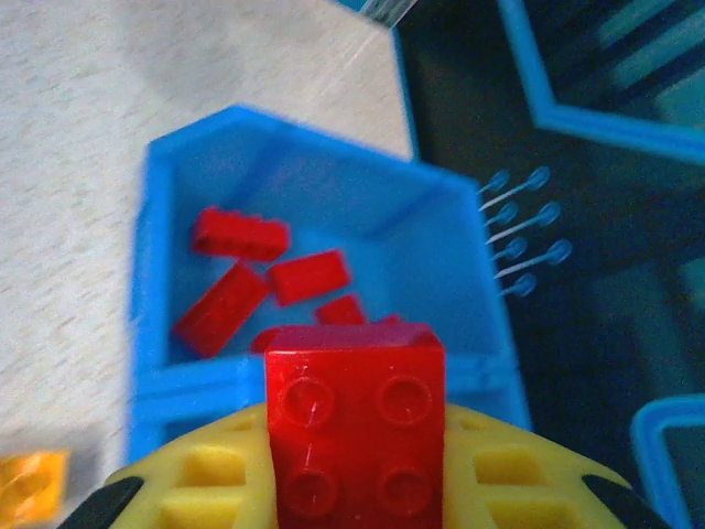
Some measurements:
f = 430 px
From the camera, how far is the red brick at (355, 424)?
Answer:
That's 0.08 m.
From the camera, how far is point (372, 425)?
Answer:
That's 0.08 m.
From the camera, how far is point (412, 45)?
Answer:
That's 0.57 m.
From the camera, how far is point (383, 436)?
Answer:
That's 0.08 m.
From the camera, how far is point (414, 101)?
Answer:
That's 0.55 m.
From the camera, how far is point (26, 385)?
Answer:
That's 0.23 m.
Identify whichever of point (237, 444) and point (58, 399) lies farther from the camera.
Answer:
The farther one is point (58, 399).
